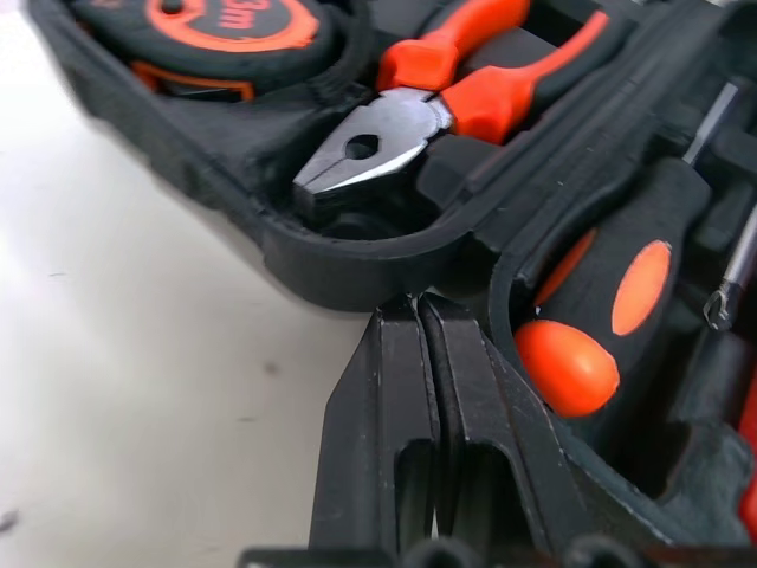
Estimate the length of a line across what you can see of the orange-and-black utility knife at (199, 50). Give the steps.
Actual size ≈ 5.5 cm
Endpoints: (111, 50), (334, 50)
Size in the image = 334 − 111 = 223 px
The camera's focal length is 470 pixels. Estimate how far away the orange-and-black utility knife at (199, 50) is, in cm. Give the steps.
Depth = focal length × actual size ÷ size in the image = 470 × 5.5 ÷ 223 = 11.6 cm
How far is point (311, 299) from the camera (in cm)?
10.5
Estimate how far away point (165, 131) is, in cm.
10.1
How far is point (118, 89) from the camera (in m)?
0.10
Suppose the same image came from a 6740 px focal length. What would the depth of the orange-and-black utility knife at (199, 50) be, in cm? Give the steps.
Depth = focal length × actual size ÷ size in the image = 6740 × 5.5 ÷ 223 = 166.2 cm
